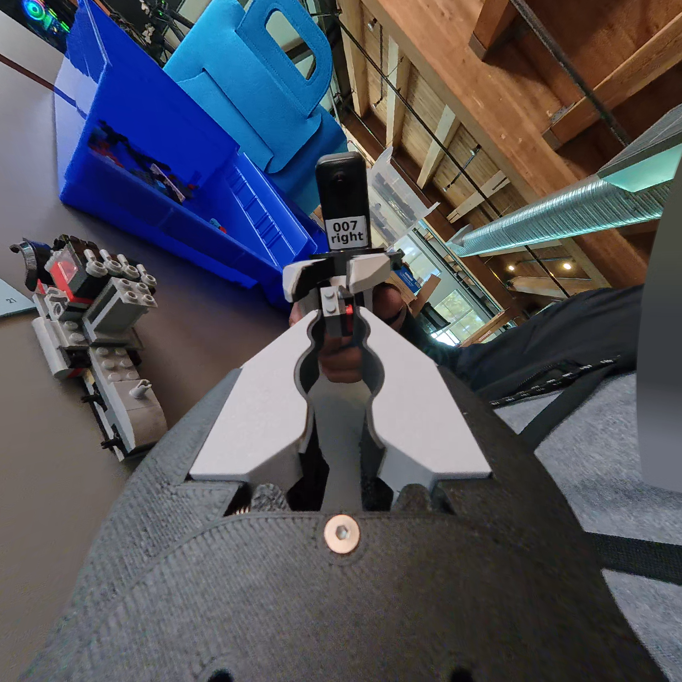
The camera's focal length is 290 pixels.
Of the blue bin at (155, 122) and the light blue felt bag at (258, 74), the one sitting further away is the light blue felt bag.
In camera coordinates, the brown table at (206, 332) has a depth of 0.25 metres.
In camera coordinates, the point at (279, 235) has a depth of 0.37 metres.
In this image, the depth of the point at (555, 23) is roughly 2.49 metres.
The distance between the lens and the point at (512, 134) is 3.15 metres.
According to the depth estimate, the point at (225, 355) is 0.24 metres from the camera.
